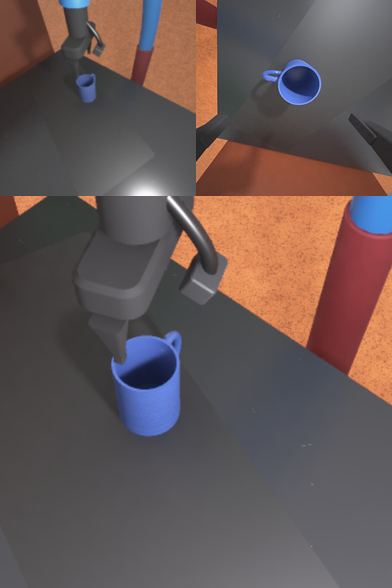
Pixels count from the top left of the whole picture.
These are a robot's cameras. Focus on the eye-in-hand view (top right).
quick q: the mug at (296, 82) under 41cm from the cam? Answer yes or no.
Yes.
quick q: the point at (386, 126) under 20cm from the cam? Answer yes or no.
No.
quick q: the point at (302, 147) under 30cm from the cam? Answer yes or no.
No.
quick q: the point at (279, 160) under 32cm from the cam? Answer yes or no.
No.
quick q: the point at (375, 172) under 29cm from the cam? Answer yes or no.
No.
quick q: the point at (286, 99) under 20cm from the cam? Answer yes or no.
Yes.
